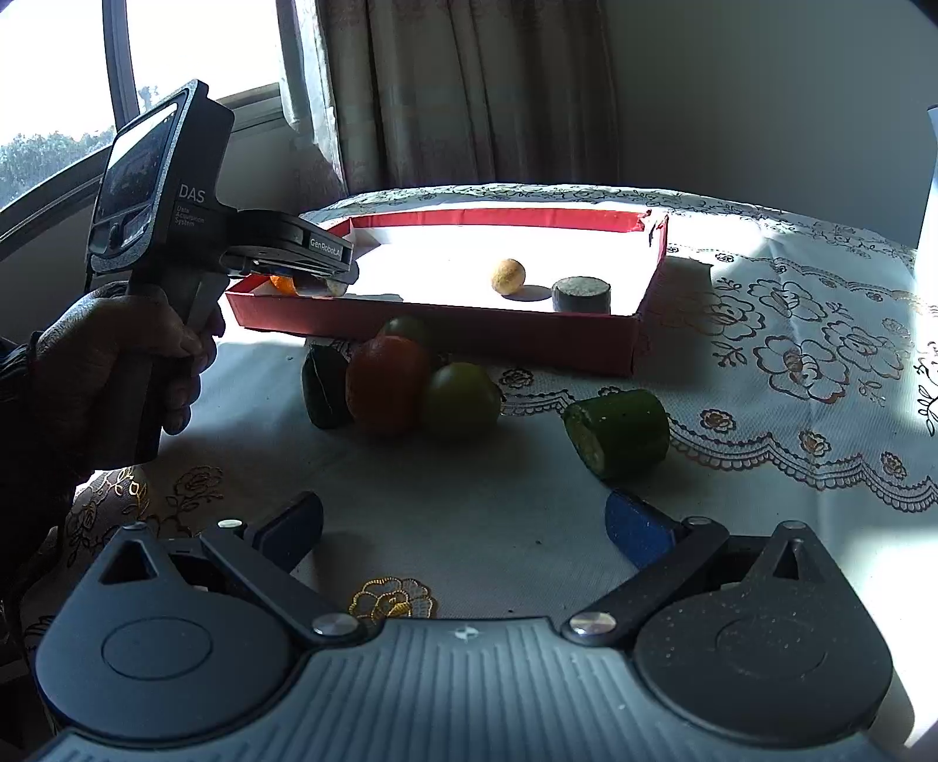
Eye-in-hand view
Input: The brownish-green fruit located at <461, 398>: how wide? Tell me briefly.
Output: About 3.3 cm, judging by the image.
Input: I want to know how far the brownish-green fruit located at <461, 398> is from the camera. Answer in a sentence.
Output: I'd say 18.2 cm.
